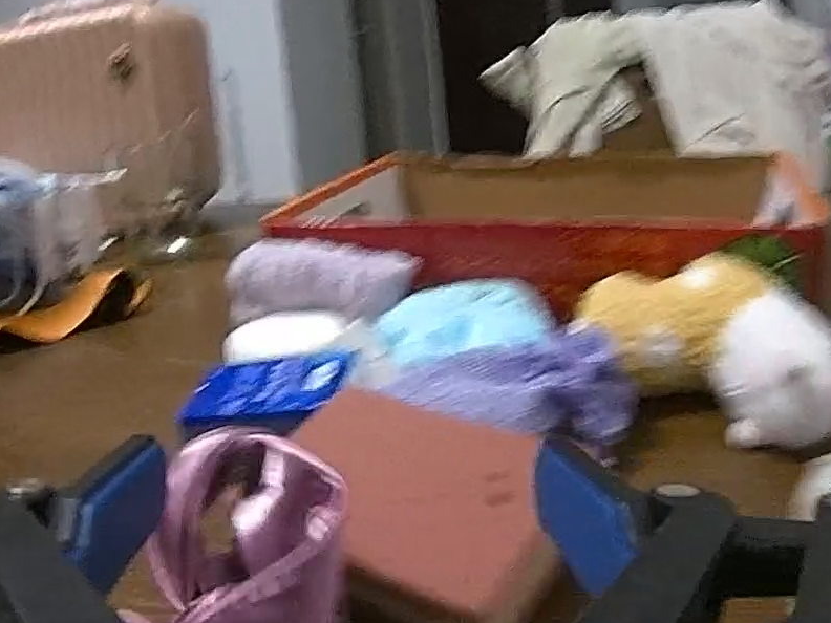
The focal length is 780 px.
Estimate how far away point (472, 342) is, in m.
0.36
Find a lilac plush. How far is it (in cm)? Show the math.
Position in the image: (277, 273)
Endpoints: (226, 283), (415, 274)
Size in the image = √((415 - 226)² + (283 - 274)²) = 189 px
Real size ≈ 10.5 cm
Distance = focal length × real size / size in the image = 780 × 10.5 / 189 = 43.3 cm
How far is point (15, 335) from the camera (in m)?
0.53
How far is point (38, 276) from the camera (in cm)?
63.7
